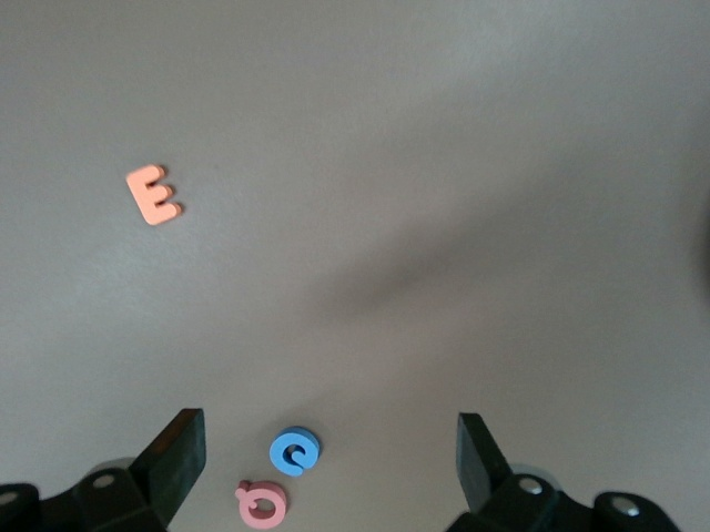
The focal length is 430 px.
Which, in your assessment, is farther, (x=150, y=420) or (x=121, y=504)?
(x=150, y=420)

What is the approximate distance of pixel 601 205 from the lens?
26.7 cm

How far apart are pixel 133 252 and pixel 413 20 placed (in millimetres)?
216

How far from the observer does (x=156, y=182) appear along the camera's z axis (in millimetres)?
255

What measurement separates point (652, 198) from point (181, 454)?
29.3 cm

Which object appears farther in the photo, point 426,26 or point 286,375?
point 286,375

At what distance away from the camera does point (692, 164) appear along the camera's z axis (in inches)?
10.36

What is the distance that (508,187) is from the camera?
0.263m

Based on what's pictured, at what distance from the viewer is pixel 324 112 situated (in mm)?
251

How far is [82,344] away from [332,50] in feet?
0.789

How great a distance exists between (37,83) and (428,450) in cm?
33.3

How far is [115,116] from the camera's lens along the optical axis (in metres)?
0.249

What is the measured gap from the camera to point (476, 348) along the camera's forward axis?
0.283 meters

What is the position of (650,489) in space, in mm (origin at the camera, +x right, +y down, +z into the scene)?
(211, 158, 308)

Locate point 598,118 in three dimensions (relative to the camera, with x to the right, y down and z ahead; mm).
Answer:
(144, -92, 256)

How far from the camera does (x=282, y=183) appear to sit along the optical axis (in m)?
0.259

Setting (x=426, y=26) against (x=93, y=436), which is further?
(x=93, y=436)
